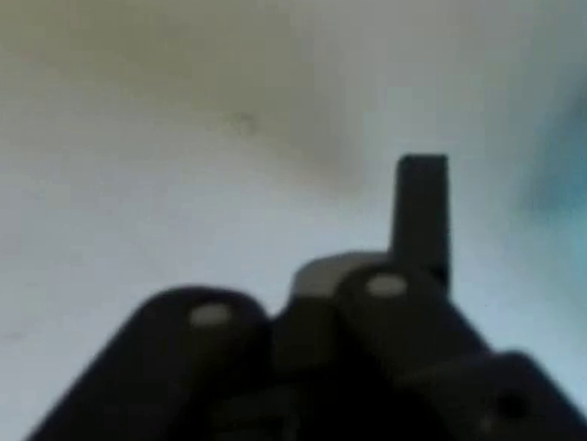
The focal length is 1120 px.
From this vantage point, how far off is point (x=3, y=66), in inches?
about 7.2 inches
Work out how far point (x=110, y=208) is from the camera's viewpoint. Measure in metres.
about 0.185 metres
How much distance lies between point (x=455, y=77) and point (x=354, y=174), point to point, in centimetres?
about 2.4 centimetres
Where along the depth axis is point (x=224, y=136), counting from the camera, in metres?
about 0.187 metres
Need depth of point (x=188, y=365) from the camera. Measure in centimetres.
about 11.2 centimetres
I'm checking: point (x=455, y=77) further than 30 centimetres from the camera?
no
